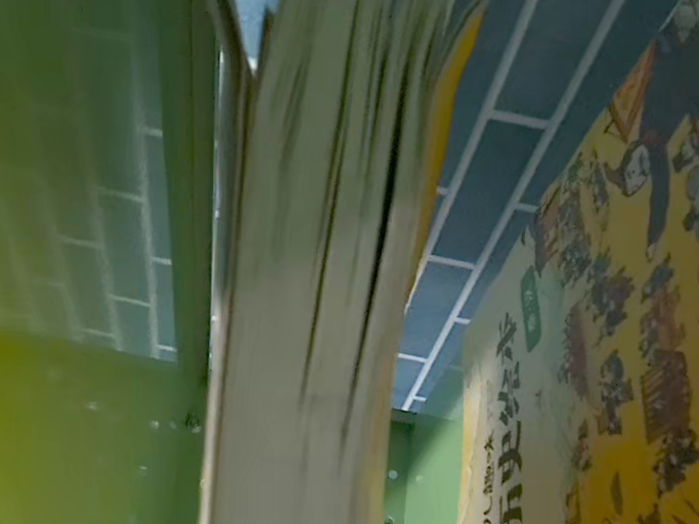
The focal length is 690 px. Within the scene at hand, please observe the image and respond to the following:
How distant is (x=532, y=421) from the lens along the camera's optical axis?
261 millimetres

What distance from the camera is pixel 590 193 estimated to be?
243 mm

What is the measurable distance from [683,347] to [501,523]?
0.119m

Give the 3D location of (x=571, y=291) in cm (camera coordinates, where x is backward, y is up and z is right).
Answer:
(-24.9, -1.1, 7.5)

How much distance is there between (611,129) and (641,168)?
0.024 m

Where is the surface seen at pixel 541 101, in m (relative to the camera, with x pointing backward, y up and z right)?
(-0.436, 0.085, 0.111)

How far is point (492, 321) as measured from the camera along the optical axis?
323 mm

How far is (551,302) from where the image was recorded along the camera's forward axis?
262 mm

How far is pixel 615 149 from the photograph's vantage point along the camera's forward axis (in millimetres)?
229

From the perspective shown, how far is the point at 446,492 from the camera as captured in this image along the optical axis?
0.348m

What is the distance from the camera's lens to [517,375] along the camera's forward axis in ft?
0.934

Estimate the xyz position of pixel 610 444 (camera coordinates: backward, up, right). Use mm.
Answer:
(-202, -50, 73)

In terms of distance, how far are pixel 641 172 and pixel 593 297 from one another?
0.039 metres

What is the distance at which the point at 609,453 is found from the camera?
202 mm

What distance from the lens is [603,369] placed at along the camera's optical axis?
21.6cm
